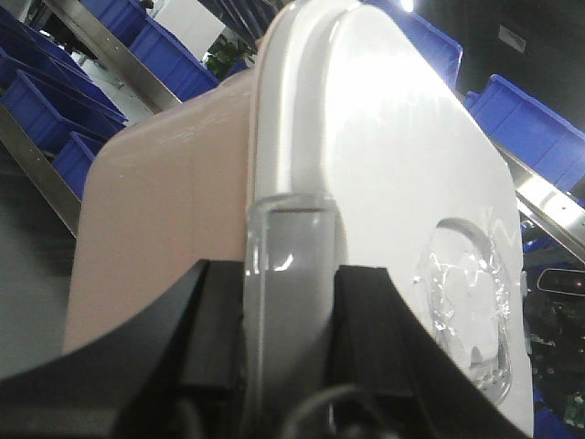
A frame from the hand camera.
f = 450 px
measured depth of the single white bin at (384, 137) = 14.8 centimeters.
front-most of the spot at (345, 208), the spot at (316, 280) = The spot at (316, 280).
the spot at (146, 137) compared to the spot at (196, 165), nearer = The spot at (196, 165).
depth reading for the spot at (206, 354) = 8.2 centimeters.
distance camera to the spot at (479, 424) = 6.3 centimeters.
